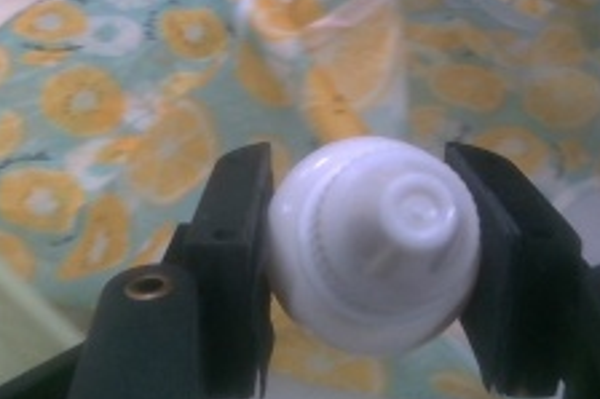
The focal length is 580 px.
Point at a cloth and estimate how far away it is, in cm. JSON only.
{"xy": [266, 33], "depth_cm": 19.2}
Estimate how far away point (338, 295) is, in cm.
7.8
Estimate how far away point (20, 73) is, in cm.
34.1
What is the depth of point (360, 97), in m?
0.188
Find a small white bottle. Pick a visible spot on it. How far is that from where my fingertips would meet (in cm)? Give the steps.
Where the fingertips would meet: pixel (352, 194), depth ≈ 11.4 cm
Small white bottle: pixel (376, 226), depth ≈ 7.2 cm
Forward = object depth - fingertip depth = 7.2 - 11.4 = -4.2 cm
Right of the fingertips ≈ -0.1 cm
Down from the fingertips ≈ 0.1 cm
Total distance = sqrt(forward^2 + right^2 + down^2) = sqrt((-4.2)^2 + (-0.1)^2 + 0.1^2) = 4.2 cm
